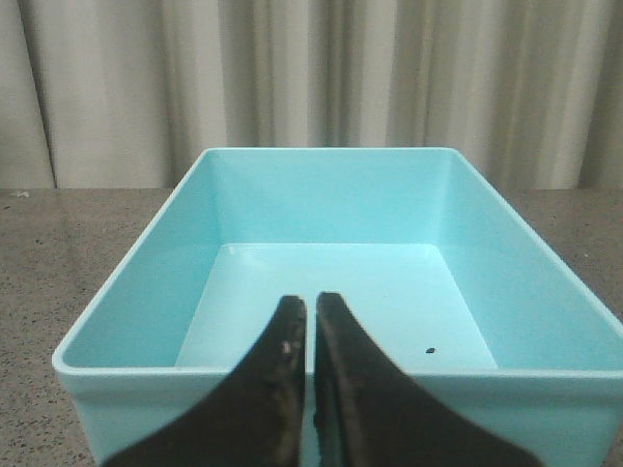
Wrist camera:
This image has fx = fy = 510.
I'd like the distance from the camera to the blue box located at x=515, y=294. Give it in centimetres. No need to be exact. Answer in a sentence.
The depth of the blue box located at x=515, y=294 is 32 centimetres.
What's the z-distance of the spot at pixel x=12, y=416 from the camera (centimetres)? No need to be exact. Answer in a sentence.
The estimated depth of the spot at pixel x=12, y=416 from the camera is 32 centimetres.
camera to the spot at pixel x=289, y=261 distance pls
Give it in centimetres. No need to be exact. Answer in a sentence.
The spot at pixel x=289, y=261 has a depth from the camera of 48 centimetres.
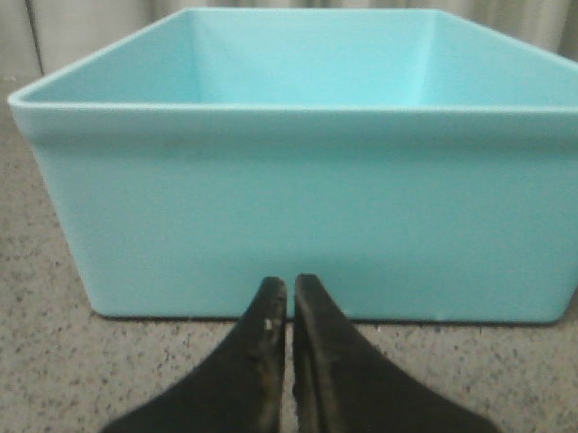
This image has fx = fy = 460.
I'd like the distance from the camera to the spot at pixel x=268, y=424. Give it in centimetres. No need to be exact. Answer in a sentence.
The depth of the spot at pixel x=268, y=424 is 5 centimetres.
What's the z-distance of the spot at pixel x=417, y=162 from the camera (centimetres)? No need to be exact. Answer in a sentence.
The estimated depth of the spot at pixel x=417, y=162 from the camera is 17 centimetres.
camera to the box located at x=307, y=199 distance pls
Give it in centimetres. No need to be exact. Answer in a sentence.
The box located at x=307, y=199 has a depth from the camera of 18 centimetres.
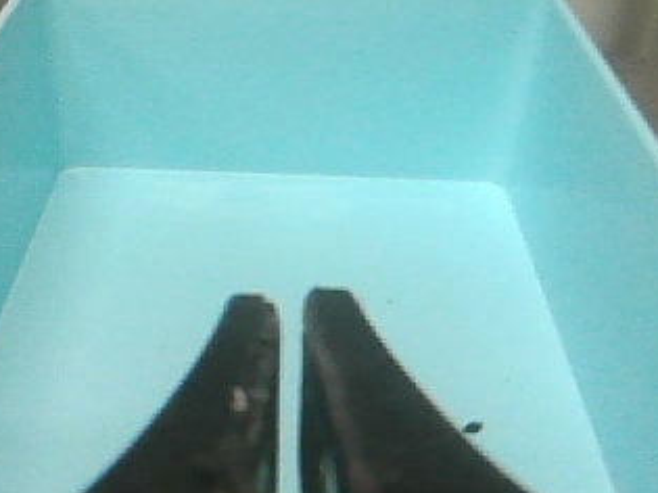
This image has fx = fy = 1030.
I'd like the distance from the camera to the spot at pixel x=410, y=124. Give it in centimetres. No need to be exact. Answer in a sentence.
The depth of the spot at pixel x=410, y=124 is 48 centimetres.
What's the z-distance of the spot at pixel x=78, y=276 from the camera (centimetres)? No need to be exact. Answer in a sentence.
The estimated depth of the spot at pixel x=78, y=276 from the camera is 42 centimetres.
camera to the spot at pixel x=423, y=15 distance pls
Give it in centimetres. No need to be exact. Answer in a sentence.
The spot at pixel x=423, y=15 has a depth from the camera of 46 centimetres.
